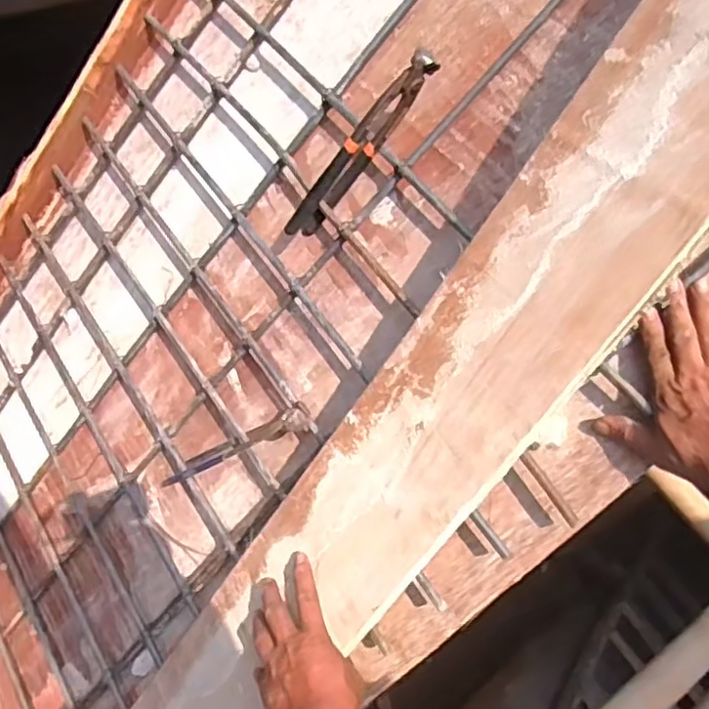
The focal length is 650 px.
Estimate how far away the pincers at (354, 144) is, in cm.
65.7
